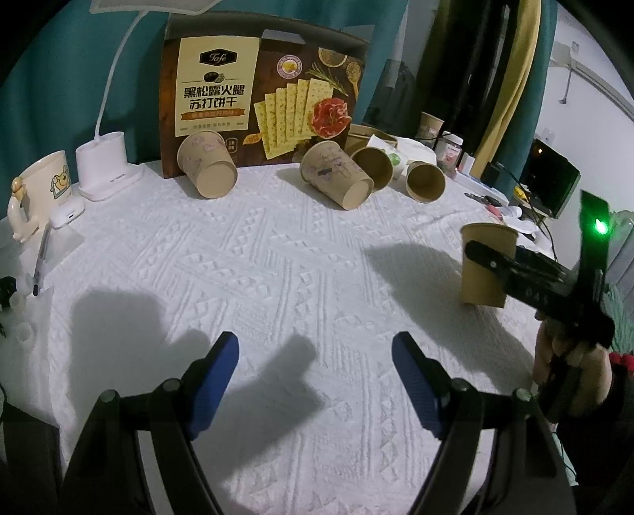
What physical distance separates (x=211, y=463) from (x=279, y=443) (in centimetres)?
4.5

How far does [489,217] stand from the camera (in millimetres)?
448

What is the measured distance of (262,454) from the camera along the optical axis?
11.2 cm

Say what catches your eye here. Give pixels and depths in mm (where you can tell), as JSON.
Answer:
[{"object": "screen", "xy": [548, 178]}, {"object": "mug", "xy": [41, 190]}, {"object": "cracker box", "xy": [261, 94], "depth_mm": 287}, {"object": "pen", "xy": [41, 258]}]

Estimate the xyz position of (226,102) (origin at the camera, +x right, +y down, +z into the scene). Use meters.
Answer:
(-0.126, -0.239, 0.270)

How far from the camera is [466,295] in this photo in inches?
8.51

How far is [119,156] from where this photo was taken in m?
0.258

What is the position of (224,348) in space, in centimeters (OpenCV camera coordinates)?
(-3.9, 3.4, 9.8)

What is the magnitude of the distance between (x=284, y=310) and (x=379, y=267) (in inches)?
4.56

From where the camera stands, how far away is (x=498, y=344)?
20.4cm

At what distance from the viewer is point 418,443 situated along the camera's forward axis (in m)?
0.128

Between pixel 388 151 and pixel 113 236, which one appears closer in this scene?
pixel 113 236

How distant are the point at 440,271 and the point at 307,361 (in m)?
0.201

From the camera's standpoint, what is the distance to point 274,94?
29.5 cm

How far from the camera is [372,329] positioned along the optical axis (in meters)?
0.194

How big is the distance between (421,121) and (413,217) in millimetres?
465

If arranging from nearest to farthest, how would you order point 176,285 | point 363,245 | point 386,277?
1. point 176,285
2. point 386,277
3. point 363,245

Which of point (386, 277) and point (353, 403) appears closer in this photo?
point (353, 403)
